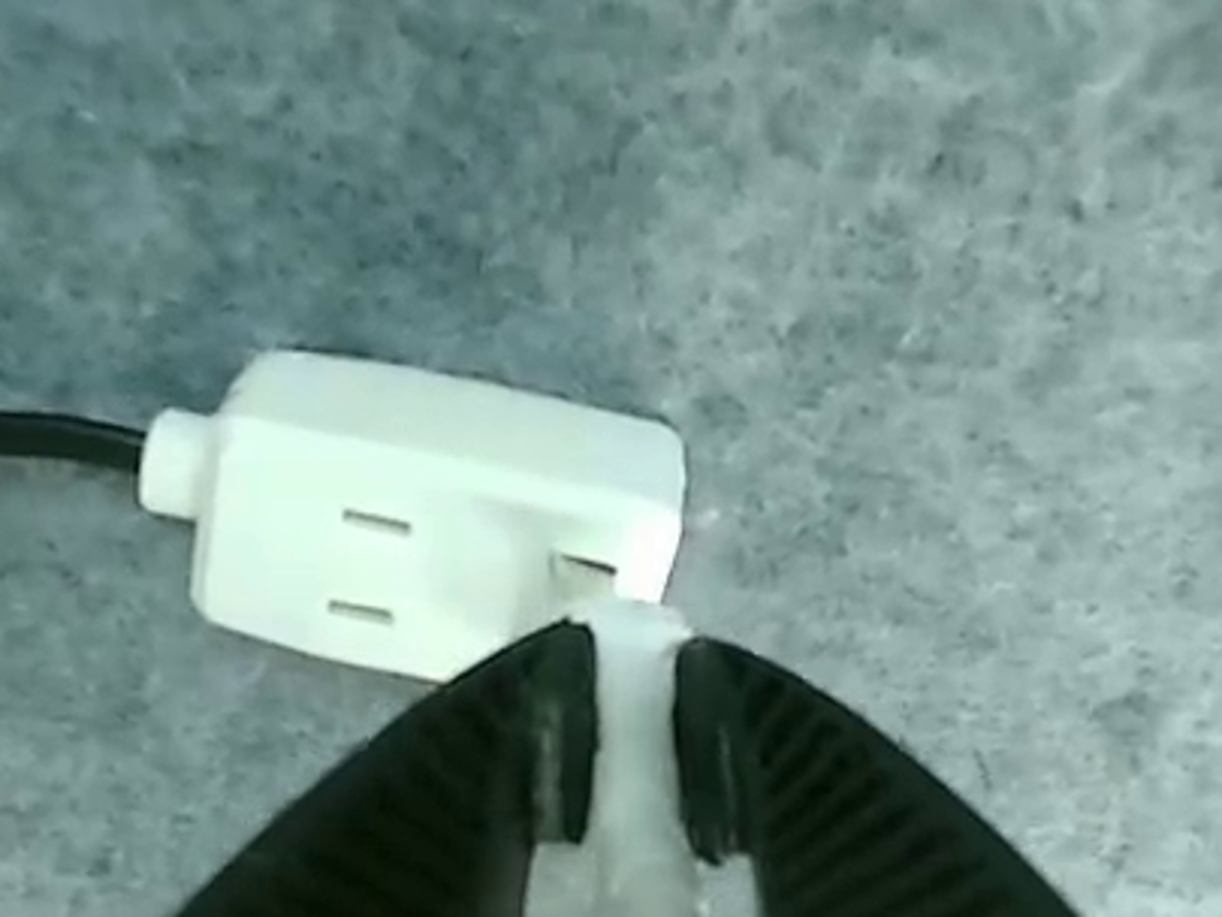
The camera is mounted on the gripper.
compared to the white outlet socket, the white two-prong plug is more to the right in this shot.
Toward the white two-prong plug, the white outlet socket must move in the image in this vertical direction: down.
